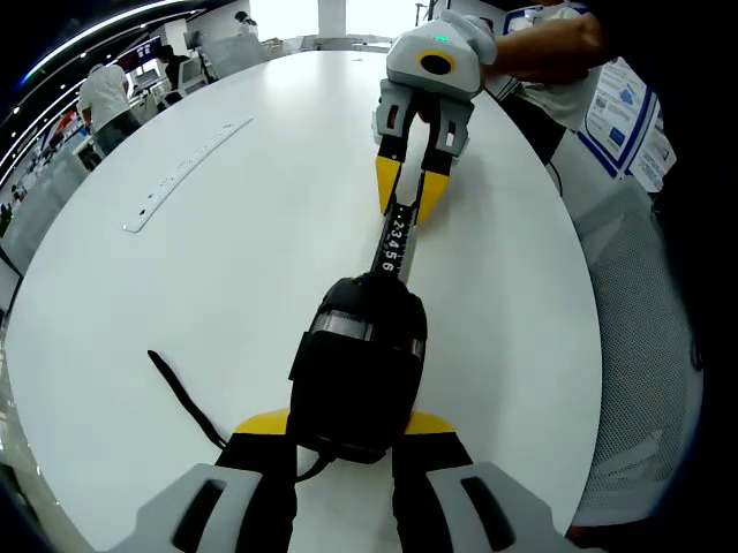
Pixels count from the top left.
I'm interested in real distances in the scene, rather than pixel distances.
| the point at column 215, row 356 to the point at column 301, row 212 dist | 0.151 meters. |
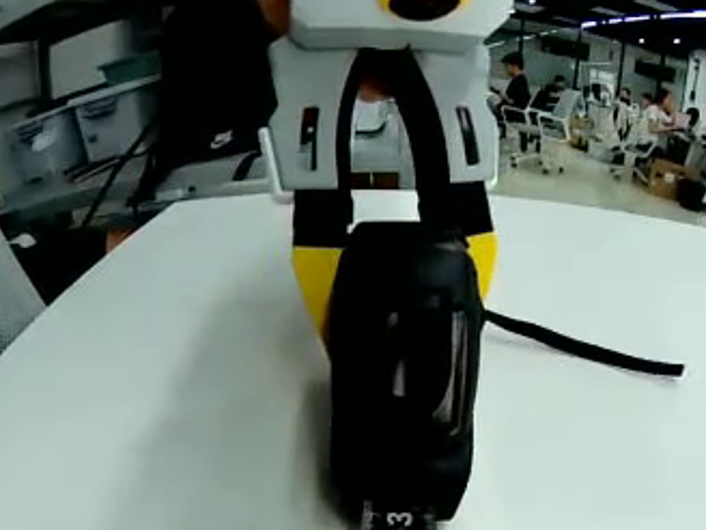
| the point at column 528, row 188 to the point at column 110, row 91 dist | 3.271 meters. |
